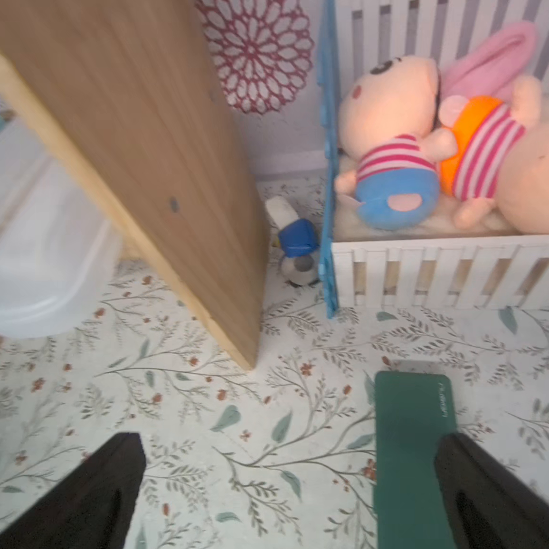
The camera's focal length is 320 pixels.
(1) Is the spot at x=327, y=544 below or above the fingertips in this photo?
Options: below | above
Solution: below
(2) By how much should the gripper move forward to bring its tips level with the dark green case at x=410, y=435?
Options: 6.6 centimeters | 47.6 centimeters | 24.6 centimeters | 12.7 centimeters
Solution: 12.7 centimeters
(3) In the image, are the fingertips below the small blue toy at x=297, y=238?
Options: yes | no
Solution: yes
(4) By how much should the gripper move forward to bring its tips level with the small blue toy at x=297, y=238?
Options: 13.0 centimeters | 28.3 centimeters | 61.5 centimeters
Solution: 28.3 centimeters
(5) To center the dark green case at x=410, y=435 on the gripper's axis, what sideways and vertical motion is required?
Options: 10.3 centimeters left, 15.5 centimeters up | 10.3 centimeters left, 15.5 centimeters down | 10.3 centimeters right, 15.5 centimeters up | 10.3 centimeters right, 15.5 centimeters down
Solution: 10.3 centimeters right, 15.5 centimeters down
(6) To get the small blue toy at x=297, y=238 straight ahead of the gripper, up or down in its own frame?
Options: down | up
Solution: down
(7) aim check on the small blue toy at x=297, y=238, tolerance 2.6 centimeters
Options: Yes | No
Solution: No
